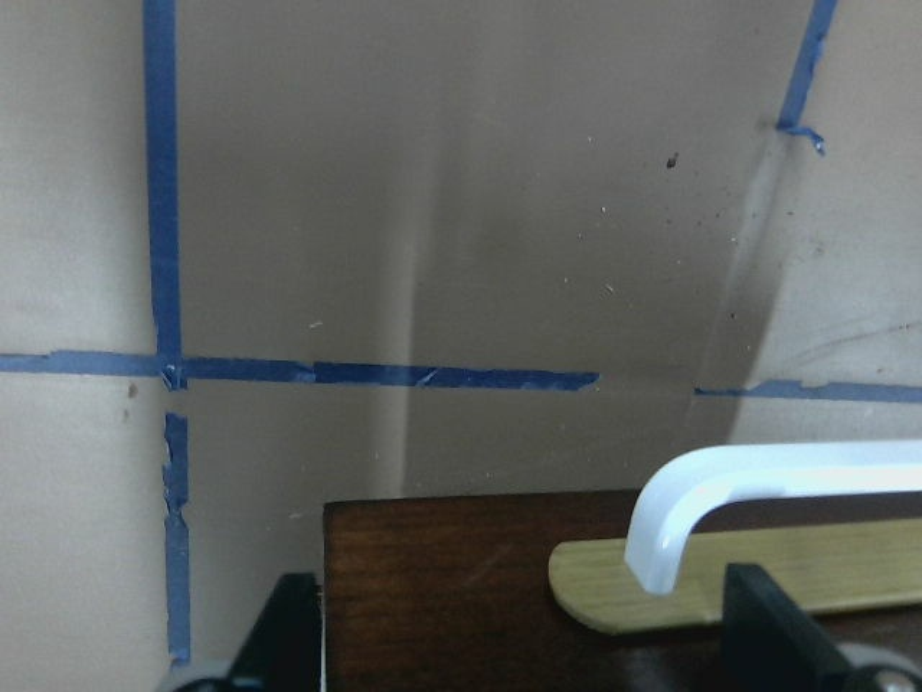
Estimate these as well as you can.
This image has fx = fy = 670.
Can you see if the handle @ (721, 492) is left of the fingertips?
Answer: No
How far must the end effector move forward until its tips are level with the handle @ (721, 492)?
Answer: 0.010 m
